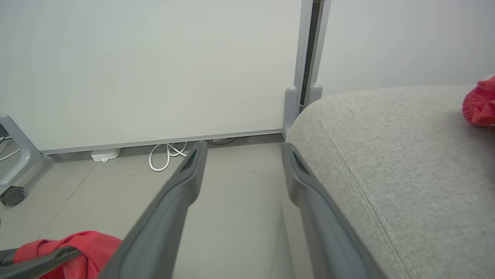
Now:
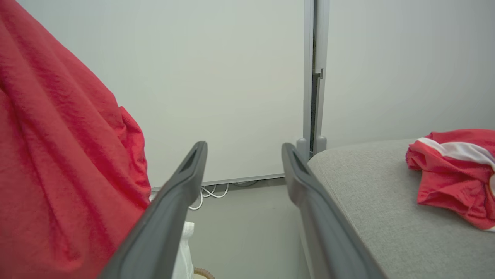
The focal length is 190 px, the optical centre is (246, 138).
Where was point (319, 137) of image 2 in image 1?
[314, 86]
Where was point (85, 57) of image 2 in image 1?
out of view
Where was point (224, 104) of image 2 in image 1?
[189, 32]
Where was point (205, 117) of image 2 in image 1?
[163, 52]
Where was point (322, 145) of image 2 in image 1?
[317, 94]
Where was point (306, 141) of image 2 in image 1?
[296, 90]
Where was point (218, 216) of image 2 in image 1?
hidden
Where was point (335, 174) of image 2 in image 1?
[346, 130]
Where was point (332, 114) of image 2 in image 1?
[334, 56]
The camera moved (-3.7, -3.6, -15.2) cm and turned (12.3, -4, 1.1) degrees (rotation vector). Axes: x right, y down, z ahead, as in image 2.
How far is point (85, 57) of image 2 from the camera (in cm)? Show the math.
Same point in image 1: out of view, so can't triangulate
Depth ≈ 61.3 cm
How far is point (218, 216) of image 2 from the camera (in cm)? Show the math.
Same point in image 1: hidden, so can't triangulate
Depth ≈ 75.3 cm
